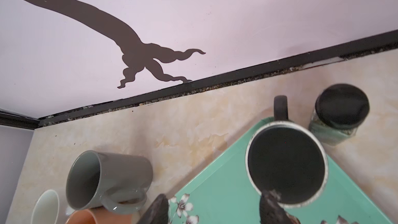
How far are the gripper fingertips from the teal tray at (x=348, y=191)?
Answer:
approx. 22.5 cm
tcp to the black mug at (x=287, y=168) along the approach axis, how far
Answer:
approx. 6.9 cm
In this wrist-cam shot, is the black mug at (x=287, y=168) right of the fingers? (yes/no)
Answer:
yes
